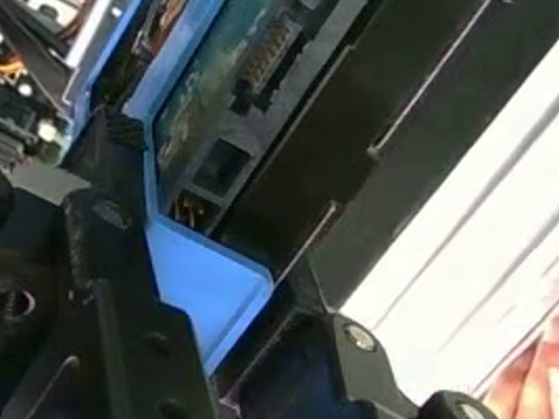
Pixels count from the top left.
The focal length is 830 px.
Q: From where the camera is, is pixel 149,395 the more distant one compared to pixel 464,90? Reply YES or NO.
A: NO
Q: What depth does the camera see pixel 455,157 at? Round it.
A: 0.23 m
Q: Estimate, in the real 3D scene, the distance from pixel 464,90 to pixel 257,21. Round it.
A: 0.11 m
Q: I'm wondering how far pixel 520,130 is from pixel 182,365. Round it.
A: 0.36 m
